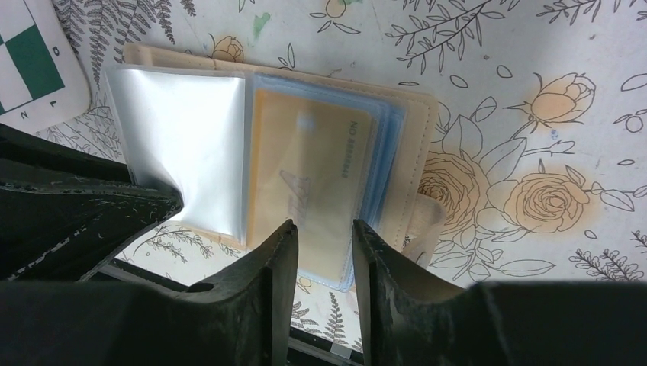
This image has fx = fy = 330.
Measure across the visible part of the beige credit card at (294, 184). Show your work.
Physical size ≈ 5.6 cm
Edge pixels: (250, 176), (361, 198)
Apparent size = √((361 - 250)² + (198 - 176)²) = 113 px
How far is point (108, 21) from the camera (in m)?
0.175
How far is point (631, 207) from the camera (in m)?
0.119
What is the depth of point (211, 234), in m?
0.200
